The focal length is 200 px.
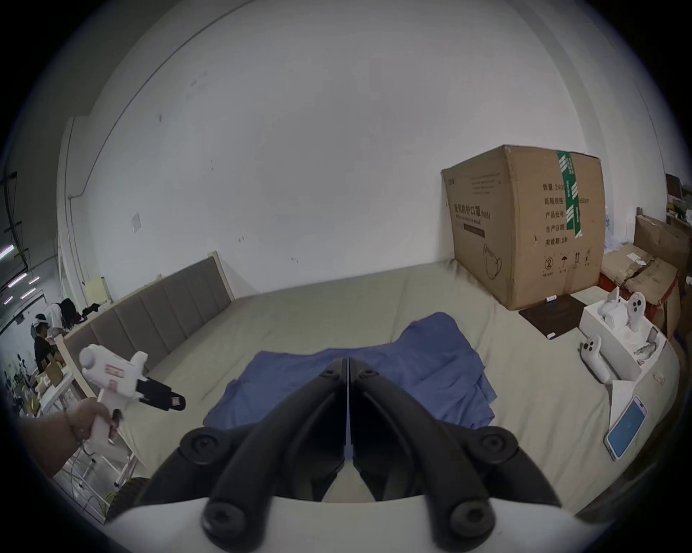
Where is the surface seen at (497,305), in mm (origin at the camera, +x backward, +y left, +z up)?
(-560, -509, -95)

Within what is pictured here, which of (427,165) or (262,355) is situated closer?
(262,355)

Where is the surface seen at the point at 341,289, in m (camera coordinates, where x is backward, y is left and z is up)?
(-1.037, 0.023, -0.065)

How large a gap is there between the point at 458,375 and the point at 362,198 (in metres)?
0.94

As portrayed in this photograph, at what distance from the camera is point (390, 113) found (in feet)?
2.77

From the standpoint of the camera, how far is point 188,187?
1.14 metres

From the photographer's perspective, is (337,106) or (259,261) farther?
(259,261)

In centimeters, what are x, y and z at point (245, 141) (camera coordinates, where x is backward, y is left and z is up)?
(-98.9, 62.2, 83.8)

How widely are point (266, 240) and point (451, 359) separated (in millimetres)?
1164

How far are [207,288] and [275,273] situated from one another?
479 mm

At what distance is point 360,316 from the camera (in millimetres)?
736

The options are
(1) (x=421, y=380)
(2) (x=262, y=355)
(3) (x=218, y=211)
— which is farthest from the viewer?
(3) (x=218, y=211)

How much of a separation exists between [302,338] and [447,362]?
472 mm

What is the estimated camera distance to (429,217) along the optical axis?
1.02 m

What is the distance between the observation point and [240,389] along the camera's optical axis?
478 millimetres

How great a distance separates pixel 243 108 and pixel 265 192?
62.6 centimetres

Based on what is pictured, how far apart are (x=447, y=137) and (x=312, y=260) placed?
1.05 metres

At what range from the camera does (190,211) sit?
1.20 m

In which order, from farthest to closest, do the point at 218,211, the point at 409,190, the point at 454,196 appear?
the point at 218,211
the point at 409,190
the point at 454,196

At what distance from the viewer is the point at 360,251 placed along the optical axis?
3.760 feet

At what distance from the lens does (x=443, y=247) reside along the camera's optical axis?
1067 mm

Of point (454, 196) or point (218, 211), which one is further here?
point (218, 211)

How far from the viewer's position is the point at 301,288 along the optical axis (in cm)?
120.9
